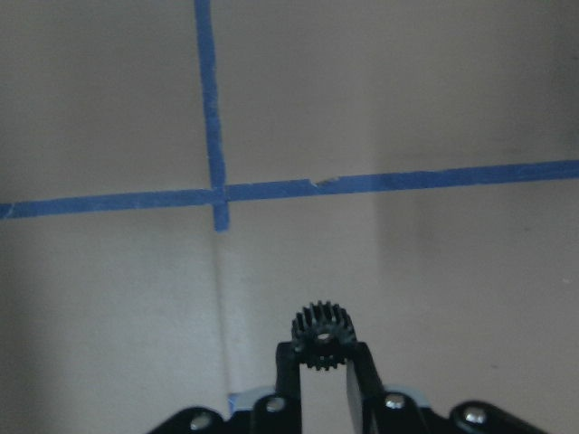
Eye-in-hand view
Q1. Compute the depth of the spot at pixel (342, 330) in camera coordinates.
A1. Relative to the camera, the spot at pixel (342, 330) sits at a depth of 15.0 cm.

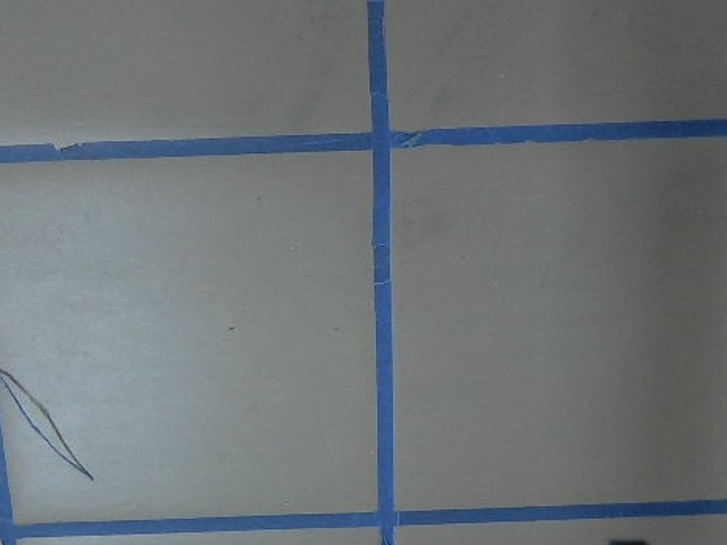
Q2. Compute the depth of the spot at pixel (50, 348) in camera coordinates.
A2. Relative to the camera, the spot at pixel (50, 348) sits at a depth of 43.7 cm.

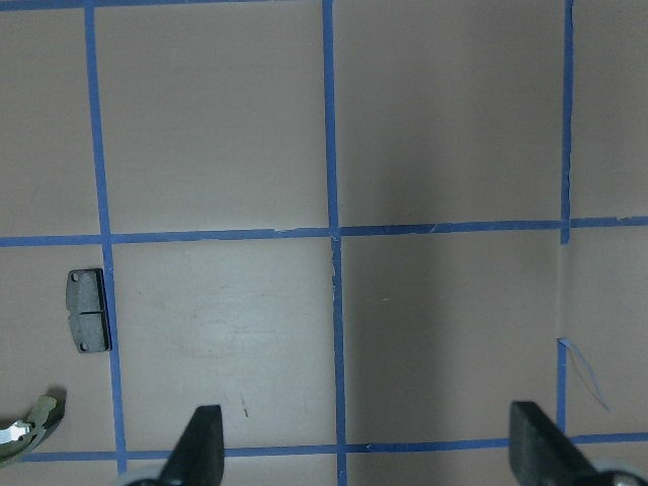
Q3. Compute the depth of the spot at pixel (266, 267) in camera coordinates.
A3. Relative to the camera, the spot at pixel (266, 267) sits at a depth of 49.6 cm.

